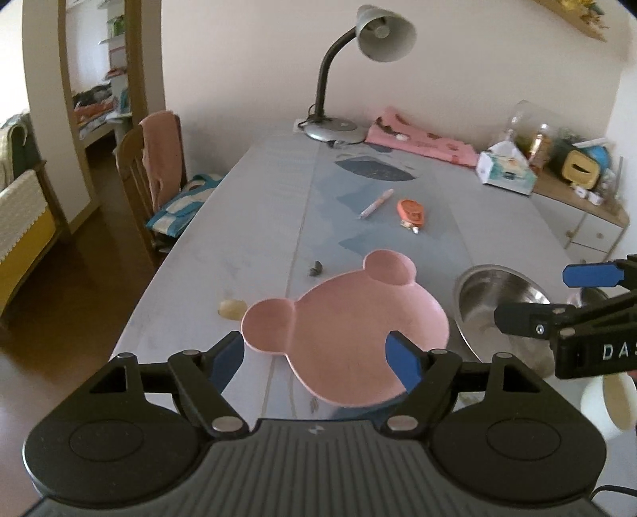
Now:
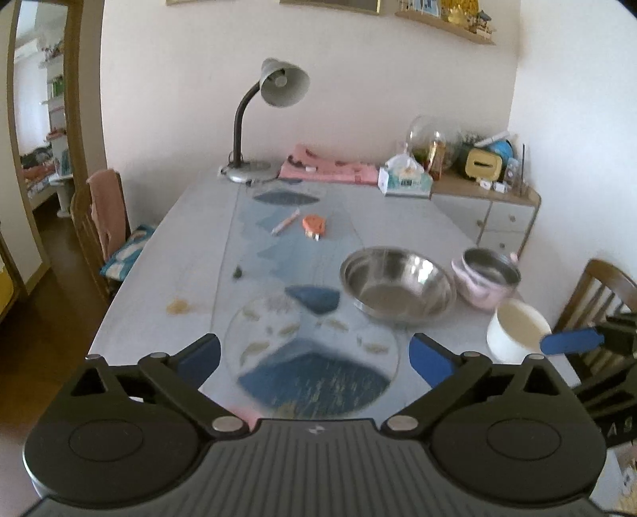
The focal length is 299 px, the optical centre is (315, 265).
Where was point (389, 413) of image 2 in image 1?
hidden
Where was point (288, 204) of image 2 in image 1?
[378, 177]
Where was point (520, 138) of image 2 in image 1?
[618, 149]
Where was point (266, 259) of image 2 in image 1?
[353, 251]
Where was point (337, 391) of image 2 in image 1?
hidden
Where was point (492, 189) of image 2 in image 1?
[586, 198]
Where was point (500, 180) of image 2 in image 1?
[593, 189]
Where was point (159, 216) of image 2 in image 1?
[220, 166]
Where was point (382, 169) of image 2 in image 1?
[485, 154]
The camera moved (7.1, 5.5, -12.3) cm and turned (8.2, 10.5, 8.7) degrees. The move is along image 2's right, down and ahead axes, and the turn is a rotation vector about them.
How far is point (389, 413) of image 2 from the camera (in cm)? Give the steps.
Same point in image 1: hidden, so can't triangulate
Depth ≈ 32.7 cm
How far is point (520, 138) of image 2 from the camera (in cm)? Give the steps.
Same point in image 1: (618, 149)
Lens distortion: too large to triangulate
Depth ≈ 109.8 cm
